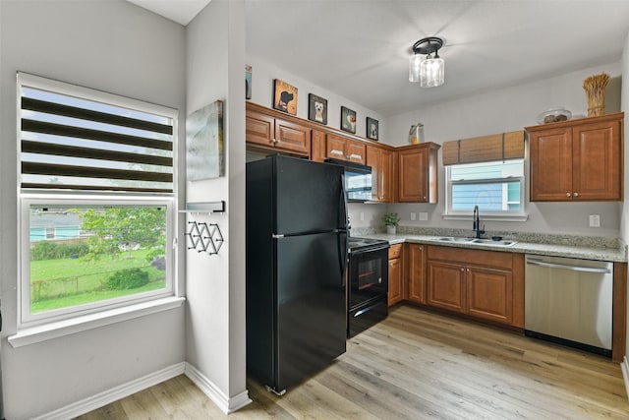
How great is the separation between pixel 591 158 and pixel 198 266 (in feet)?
11.9

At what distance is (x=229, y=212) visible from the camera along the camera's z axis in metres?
1.89

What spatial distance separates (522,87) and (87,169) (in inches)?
171

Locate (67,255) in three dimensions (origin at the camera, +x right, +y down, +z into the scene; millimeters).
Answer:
(-1587, 290, 1888)

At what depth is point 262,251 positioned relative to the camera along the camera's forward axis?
209 centimetres

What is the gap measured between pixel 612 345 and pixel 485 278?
3.44 ft

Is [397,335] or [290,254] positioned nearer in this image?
[290,254]

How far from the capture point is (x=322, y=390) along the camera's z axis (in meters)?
2.10

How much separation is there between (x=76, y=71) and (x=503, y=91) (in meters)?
4.21

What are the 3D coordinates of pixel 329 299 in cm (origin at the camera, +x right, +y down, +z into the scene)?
(12, 73, 239)

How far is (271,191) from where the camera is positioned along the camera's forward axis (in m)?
2.02

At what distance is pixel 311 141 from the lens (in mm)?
3057

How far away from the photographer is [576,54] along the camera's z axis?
9.12ft

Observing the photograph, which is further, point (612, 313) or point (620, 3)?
point (612, 313)

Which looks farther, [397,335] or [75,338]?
[397,335]

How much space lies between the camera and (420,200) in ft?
13.1

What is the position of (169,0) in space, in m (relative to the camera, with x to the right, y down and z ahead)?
(-0.99, -1.43, 2.01)

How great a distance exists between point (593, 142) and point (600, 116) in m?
0.23

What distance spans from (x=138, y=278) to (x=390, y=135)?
3899mm

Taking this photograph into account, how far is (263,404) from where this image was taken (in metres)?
1.95

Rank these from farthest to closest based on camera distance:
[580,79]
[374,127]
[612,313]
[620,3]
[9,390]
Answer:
[374,127], [580,79], [612,313], [620,3], [9,390]

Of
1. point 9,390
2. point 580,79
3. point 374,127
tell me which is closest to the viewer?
point 9,390

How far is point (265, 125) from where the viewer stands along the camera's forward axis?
104 inches
